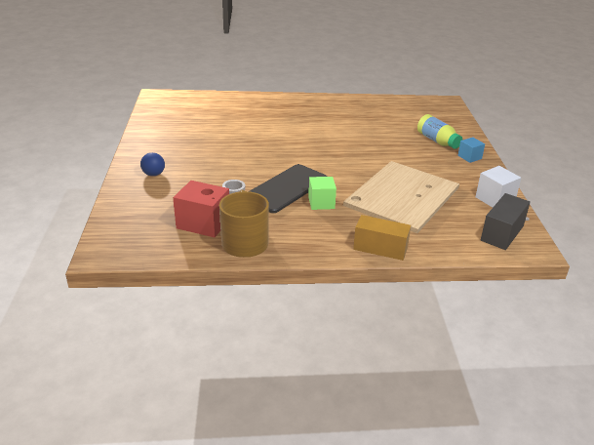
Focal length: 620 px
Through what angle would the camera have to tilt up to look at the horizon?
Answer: 34°
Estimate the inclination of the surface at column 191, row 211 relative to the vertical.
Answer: 0°
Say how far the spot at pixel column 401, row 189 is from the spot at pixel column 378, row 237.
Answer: 7.8 inches
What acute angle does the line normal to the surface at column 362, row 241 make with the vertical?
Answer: 90°
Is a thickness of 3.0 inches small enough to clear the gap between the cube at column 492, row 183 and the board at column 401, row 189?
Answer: nope
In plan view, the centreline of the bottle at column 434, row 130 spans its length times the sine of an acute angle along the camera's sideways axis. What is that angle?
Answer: 33°
